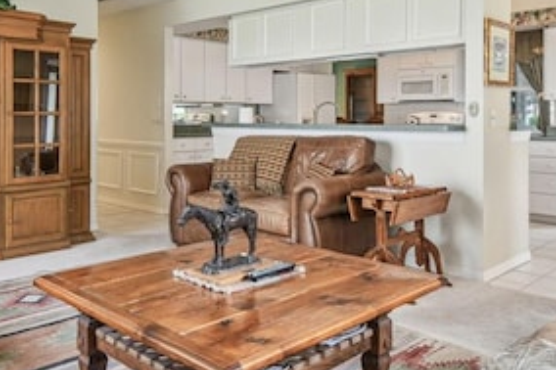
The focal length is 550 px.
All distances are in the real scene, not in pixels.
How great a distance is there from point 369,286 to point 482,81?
7.42 feet

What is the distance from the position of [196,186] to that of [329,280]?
105 inches

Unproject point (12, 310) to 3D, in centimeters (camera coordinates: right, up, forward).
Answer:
(-151, -69, 321)

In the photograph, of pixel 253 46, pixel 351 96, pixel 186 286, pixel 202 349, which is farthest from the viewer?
pixel 351 96

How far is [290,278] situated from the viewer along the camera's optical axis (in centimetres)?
217

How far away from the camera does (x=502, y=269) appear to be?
163 inches

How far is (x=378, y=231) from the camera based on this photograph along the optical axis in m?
3.61

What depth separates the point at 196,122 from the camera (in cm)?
732

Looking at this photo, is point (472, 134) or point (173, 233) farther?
point (173, 233)

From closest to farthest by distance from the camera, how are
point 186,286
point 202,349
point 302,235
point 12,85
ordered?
1. point 202,349
2. point 186,286
3. point 302,235
4. point 12,85

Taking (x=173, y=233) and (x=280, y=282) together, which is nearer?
(x=280, y=282)

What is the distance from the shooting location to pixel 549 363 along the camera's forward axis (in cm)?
153

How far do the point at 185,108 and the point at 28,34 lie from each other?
3.04 metres

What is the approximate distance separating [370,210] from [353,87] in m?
6.43

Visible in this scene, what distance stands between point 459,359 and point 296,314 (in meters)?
1.17

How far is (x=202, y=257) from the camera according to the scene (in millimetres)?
2469

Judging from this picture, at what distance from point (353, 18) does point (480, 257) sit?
83.3 inches

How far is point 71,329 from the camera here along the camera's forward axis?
292 cm

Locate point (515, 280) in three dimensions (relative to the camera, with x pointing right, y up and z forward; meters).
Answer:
(1.64, -0.64, 3.96)

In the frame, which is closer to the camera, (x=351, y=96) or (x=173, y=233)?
(x=173, y=233)

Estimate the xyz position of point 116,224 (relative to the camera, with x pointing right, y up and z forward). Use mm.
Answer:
(-1730, -388, 5930)

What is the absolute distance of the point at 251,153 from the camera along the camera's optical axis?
4.76m

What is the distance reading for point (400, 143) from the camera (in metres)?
4.27
